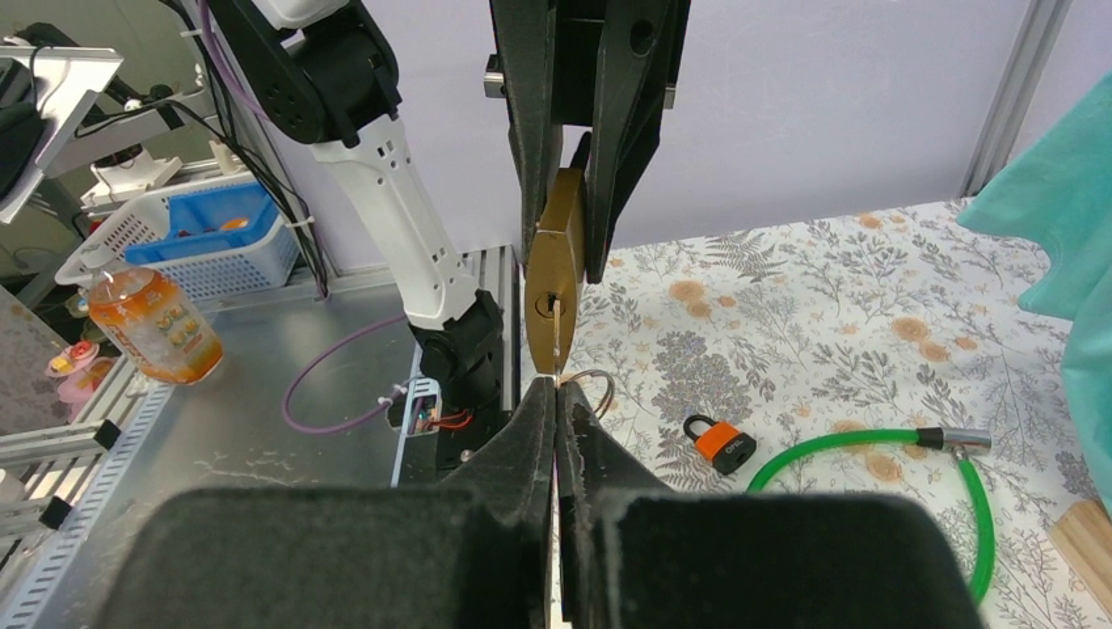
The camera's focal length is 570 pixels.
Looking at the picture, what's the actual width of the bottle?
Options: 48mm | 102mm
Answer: 102mm
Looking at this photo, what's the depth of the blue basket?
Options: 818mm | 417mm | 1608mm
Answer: 818mm
